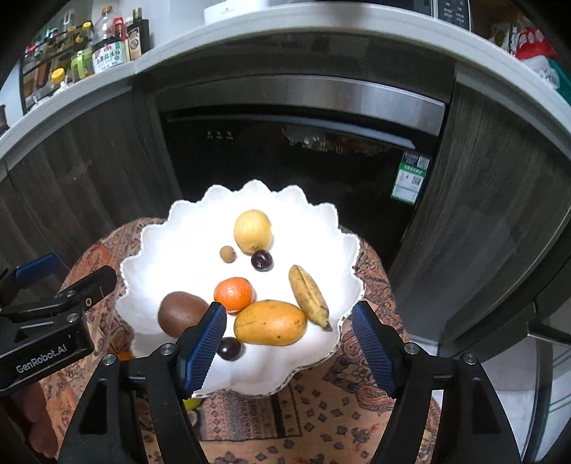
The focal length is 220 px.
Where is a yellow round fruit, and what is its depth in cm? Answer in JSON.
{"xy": [252, 227], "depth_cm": 27.7}
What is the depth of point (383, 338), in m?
0.08
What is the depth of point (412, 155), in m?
0.27
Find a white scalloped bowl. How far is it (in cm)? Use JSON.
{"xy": [177, 256], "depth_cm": 28.3}
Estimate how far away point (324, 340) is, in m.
0.19
